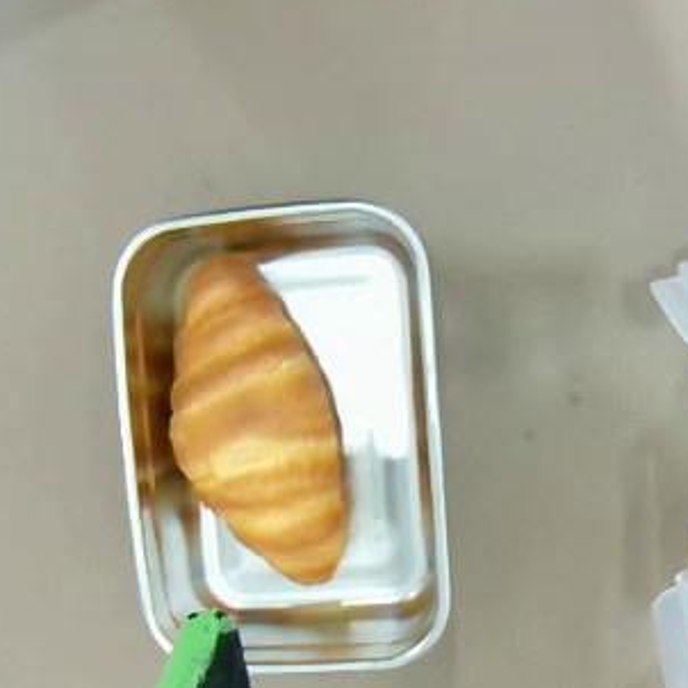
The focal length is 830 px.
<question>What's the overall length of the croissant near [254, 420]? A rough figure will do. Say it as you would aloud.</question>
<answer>Thirteen centimetres</answer>
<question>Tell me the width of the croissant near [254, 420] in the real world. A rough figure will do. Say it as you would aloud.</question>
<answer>Seven centimetres</answer>
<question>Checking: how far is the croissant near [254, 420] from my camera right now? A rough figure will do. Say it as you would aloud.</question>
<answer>Thirty-two centimetres</answer>
